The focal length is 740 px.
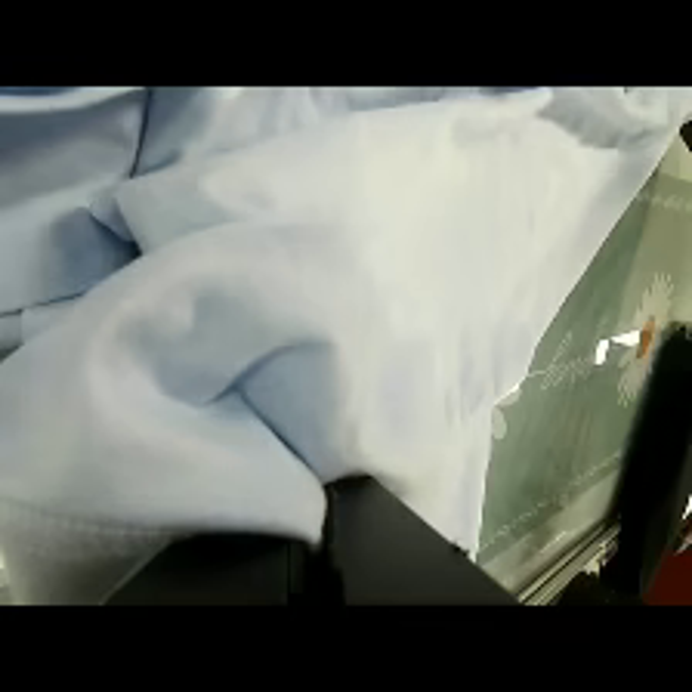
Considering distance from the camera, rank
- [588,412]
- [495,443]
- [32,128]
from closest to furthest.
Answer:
1. [32,128]
2. [495,443]
3. [588,412]

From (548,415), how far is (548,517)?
10.9 cm

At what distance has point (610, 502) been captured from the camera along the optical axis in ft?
2.35

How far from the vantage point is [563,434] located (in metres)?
0.54

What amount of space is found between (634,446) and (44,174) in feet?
2.24

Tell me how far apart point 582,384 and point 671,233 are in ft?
0.56

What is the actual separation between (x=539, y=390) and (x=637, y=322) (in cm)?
19.3

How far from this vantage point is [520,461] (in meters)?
0.49

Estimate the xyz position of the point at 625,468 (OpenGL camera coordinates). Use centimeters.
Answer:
(29.7, -10.8, -72.8)

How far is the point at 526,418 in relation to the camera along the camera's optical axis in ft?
1.55

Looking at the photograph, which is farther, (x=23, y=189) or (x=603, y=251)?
(x=603, y=251)

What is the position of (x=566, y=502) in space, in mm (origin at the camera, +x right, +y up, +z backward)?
(197, -116, -598)

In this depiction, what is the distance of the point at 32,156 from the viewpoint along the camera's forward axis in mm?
168

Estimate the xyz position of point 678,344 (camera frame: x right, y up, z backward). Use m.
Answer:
(0.345, 0.013, -0.720)

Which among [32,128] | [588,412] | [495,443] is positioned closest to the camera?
[32,128]

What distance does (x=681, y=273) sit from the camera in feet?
2.22

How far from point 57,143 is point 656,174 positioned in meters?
0.48

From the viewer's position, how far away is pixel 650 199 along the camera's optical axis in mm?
542

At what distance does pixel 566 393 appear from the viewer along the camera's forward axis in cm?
52.1

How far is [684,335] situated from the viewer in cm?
72.8

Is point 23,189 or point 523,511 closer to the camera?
point 23,189

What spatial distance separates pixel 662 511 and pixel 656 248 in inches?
11.03

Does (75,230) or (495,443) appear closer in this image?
(75,230)
